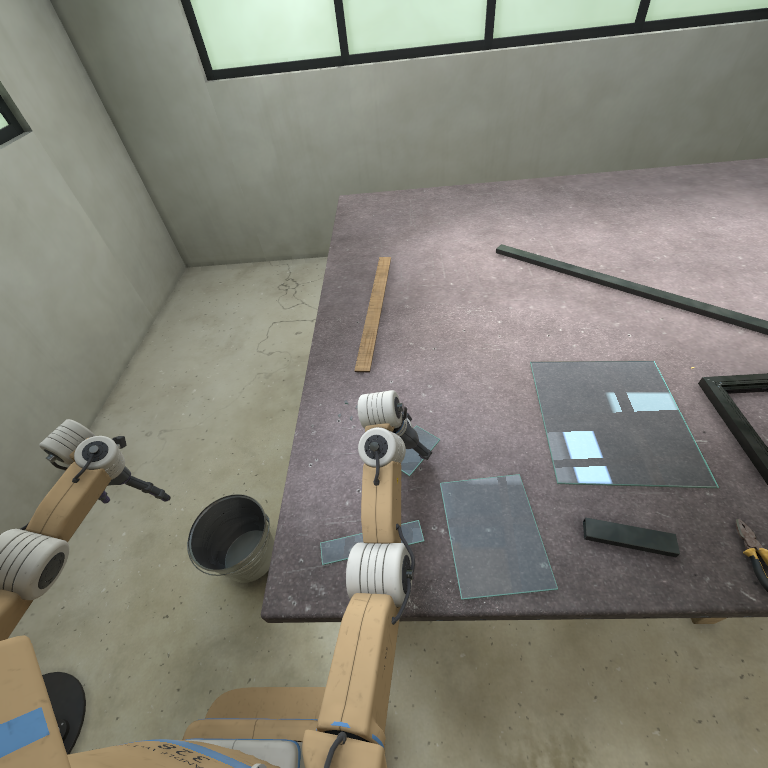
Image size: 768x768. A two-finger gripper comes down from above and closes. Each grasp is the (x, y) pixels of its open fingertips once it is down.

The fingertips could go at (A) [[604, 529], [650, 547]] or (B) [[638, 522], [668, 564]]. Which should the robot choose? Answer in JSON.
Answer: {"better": "B", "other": "too_narrow"}

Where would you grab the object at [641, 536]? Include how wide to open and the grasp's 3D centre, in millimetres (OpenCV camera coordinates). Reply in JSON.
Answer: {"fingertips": [[626, 523], [630, 553]], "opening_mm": 60, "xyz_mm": [476, 301, 794]}

